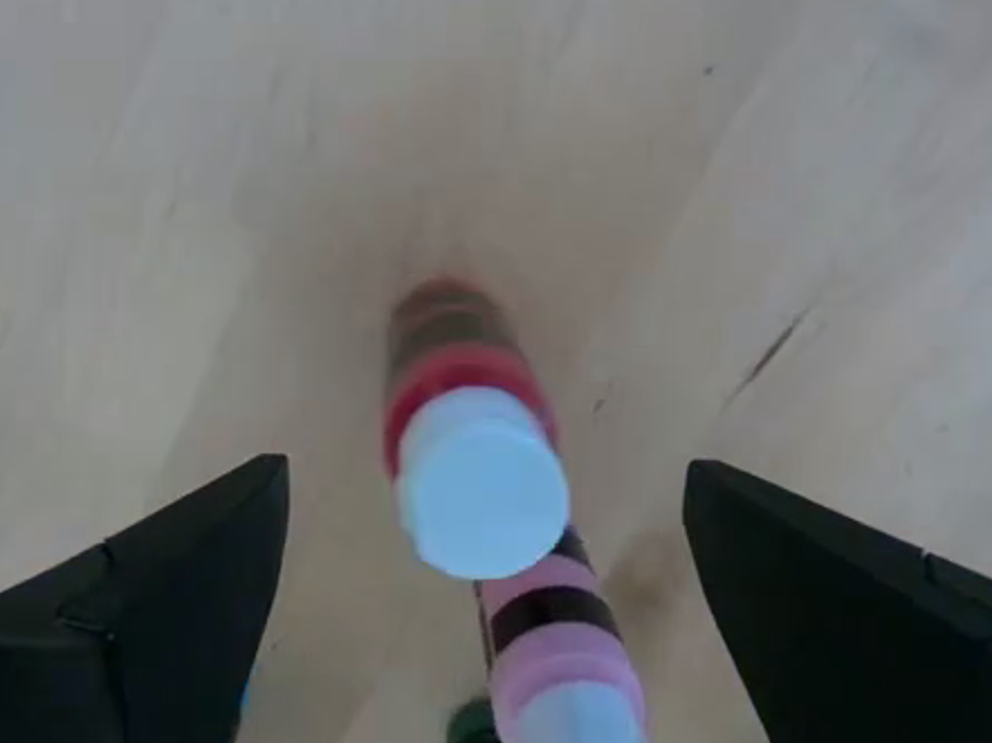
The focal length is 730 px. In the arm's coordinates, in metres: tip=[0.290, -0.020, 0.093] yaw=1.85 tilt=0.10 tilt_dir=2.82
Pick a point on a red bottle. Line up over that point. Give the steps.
Red bottle: at (472, 465)
Where the gripper would land: (480, 475)
Offset right in the image ≈ -0.001 m
Offset up in the image ≈ 0.001 m
Image right, in the arm's axes = (cos(yaw), sin(yaw)) = (cos(1.85), sin(1.85)) = (-0.276, 0.961)
Image up, in the arm's axes = (-sin(yaw), cos(yaw)) = (-0.961, -0.276)
Move = offset right × image right + offset up × image up = -0.001 × (-0.276, 0.961) + 0.001 × (-0.961, -0.276) = (-0.001, -0.001) m
New position = tip + move = (0.290, -0.020) + (-0.001, -0.001) = (0.289, -0.021) m
Length of the move = √((-0.001)² + (-0.001)²) = 0.001 m
Already lined up (within 0.02 m)? 0.001 < 0.02, so yes
